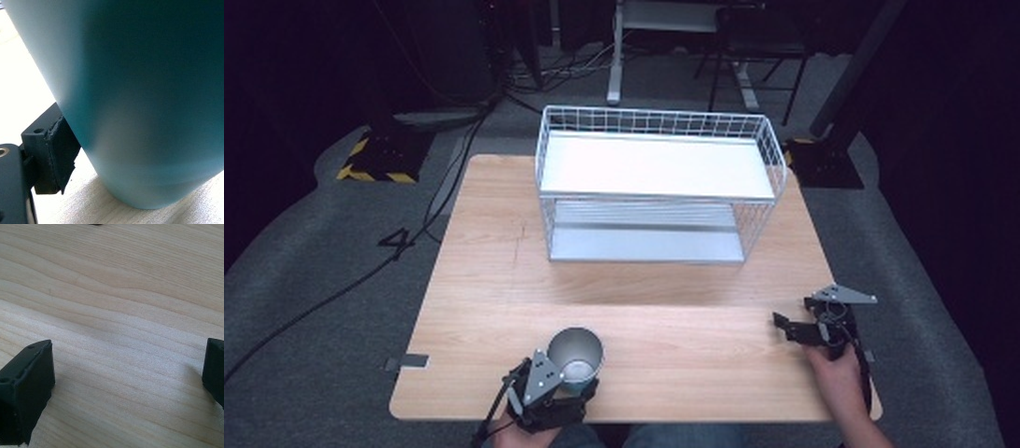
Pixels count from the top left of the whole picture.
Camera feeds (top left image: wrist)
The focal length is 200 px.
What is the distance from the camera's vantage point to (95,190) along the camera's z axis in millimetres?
114

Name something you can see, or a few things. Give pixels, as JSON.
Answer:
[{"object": "cup", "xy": [177, 93]}]

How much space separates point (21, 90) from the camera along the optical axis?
0.164m

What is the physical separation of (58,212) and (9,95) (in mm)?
95

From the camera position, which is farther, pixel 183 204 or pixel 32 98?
pixel 32 98

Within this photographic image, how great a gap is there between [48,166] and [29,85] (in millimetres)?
106

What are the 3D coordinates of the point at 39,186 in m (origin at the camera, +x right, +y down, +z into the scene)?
(-0.027, 0.028, 0.081)

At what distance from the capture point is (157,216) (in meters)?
0.103

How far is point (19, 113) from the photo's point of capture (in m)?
0.150

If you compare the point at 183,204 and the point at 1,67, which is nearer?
the point at 183,204

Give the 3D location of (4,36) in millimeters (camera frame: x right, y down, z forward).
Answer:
(-101, -71, 208)

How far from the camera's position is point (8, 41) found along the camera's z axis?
20.3 cm

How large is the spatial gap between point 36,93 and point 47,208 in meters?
0.085

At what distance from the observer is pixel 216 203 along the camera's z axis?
0.104m

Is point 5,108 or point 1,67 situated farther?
point 1,67

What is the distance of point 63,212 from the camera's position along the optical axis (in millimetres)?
108

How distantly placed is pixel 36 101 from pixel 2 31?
10.5cm

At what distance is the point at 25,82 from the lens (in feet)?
0.553
